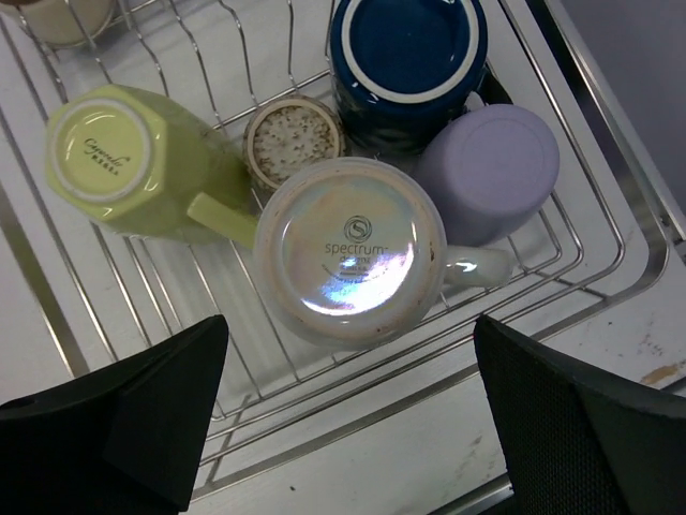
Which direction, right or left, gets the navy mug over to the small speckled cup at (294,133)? left
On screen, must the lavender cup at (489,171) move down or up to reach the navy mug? up
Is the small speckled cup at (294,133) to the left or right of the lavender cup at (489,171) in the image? left
